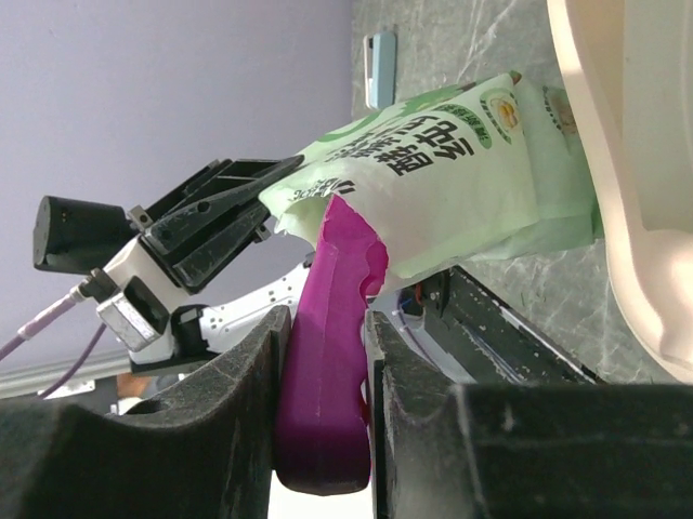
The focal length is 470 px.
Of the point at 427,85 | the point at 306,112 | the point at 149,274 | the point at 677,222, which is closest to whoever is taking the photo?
the point at 677,222

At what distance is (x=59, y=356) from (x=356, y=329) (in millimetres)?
926

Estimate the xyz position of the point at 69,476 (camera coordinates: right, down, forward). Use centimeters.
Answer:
(-2.1, 1.7, 3.6)

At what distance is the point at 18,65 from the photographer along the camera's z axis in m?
0.673

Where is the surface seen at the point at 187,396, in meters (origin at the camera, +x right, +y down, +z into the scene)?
(-0.026, 0.023, 0.078)

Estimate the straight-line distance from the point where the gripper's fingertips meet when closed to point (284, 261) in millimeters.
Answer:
798

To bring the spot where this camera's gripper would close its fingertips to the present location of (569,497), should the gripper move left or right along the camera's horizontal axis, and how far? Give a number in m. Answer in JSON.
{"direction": "right", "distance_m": 0.019}

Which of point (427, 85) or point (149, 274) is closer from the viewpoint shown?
point (149, 274)

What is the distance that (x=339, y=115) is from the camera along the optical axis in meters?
0.852

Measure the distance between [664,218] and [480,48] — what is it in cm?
29.7

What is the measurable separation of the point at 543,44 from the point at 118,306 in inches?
15.48

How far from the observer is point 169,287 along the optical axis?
35.4 cm

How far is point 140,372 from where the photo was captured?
656 mm

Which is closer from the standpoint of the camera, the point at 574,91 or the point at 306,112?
the point at 574,91

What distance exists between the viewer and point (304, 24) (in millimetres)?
772

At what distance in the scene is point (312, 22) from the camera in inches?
30.51

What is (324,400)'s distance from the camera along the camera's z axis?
0.108 metres

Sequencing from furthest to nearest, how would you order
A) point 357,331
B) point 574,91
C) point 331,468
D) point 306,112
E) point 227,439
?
point 306,112
point 574,91
point 357,331
point 331,468
point 227,439

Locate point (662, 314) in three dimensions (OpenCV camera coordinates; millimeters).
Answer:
(150, 26, 220)

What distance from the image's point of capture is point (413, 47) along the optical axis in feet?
1.977

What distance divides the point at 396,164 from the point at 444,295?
40.1cm

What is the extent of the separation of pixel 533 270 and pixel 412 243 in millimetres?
261

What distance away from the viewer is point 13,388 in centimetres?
84.8

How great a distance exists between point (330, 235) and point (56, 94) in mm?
720

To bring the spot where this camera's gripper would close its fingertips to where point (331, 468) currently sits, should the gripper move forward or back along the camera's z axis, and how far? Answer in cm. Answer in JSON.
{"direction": "back", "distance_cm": 5.0}

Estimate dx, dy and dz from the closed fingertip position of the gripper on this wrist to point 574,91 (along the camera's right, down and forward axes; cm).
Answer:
(10.9, -9.5, 6.3)
